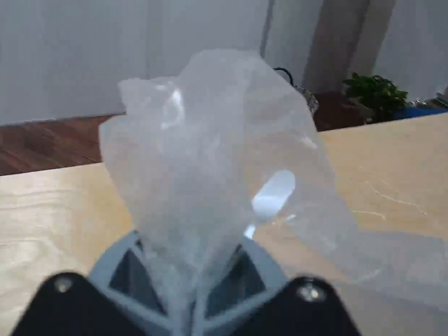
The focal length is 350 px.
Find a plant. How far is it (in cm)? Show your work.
Pixel: (375, 91)
Endpoints: (352, 75), (396, 111)
Apparent size = √((396 - 352)² + (111 - 75)²) = 57 px
Actual size ≈ 30.5 cm
Depth = focal length · actual size / apparent size = 350 · 30.5 / 57 = 187.3 cm
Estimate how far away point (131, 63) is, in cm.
167.9
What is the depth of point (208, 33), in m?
1.526
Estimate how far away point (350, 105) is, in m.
2.111
